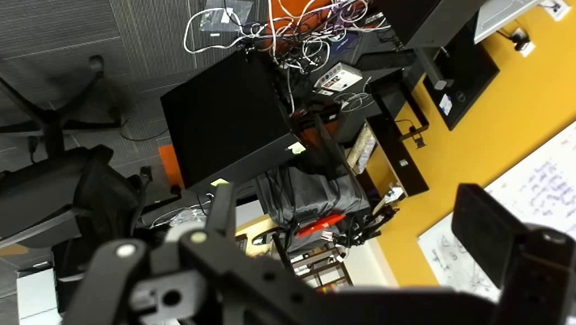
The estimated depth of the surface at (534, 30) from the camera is 5.9 feet.
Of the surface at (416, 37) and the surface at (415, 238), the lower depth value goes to the surface at (416, 37).
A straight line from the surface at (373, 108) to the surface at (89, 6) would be 6.9 feet long.
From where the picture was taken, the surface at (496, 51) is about 6.6 feet away.
